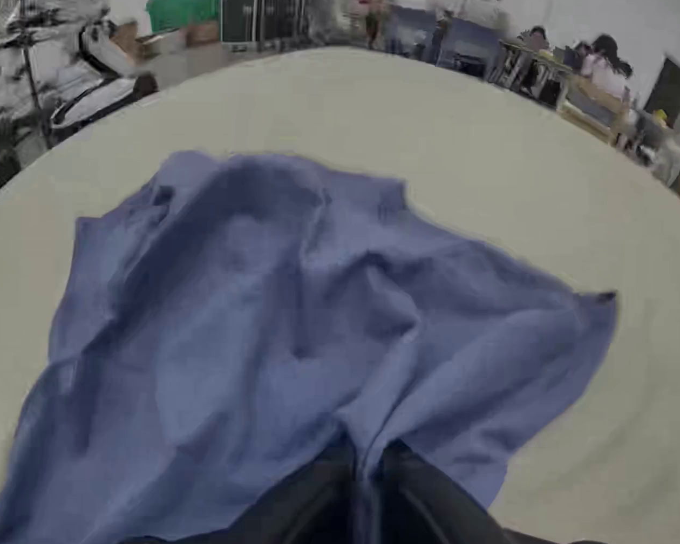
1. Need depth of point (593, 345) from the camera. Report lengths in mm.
134
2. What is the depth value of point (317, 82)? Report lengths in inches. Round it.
22
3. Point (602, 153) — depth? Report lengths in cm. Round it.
61
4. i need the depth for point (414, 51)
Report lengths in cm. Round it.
255
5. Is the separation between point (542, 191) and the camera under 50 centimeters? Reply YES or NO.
YES
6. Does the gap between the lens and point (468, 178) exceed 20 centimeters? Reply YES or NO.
YES
